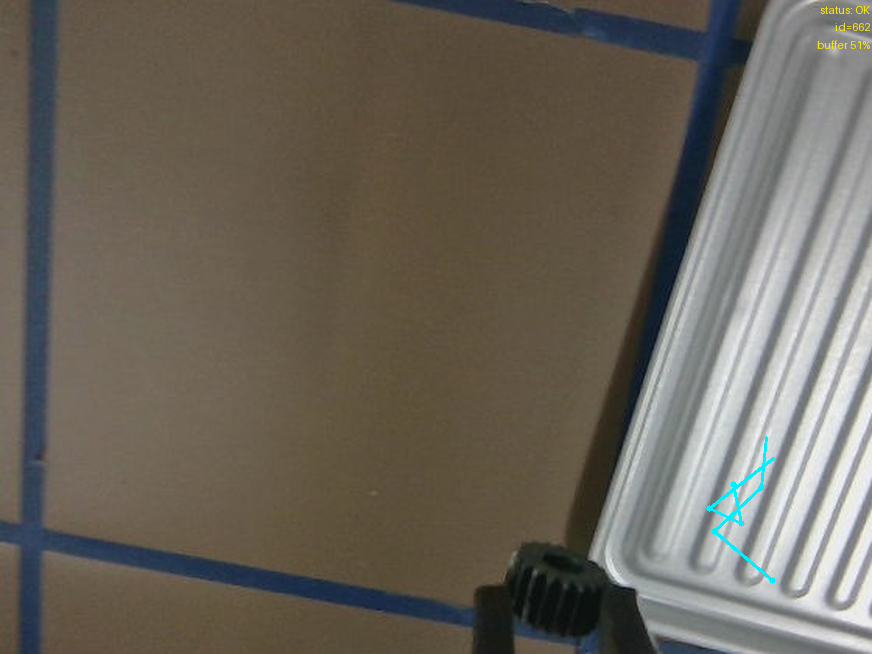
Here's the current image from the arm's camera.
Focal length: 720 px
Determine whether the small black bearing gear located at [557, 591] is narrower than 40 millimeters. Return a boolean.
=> True
